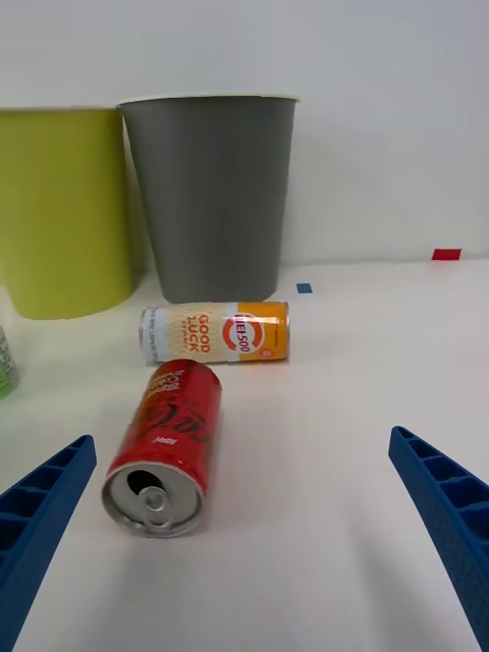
Do you know how wide the orange-and-silver can at (x=257, y=331) is? (in cm) 5.3 cm
how long the red can at (x=162, y=470) is? (in cm) 10.8 cm
Measured side to side, is the red can at (x=162, y=470) larger than 8.9 cm? (yes/no) no
need distance the gray bin at (x=213, y=191) to the orange-and-silver can at (x=257, y=331)
(in cm) 17.1 cm
What's the real length of the orange-and-silver can at (x=257, y=331), longest dimension? (in cm) 13.0 cm
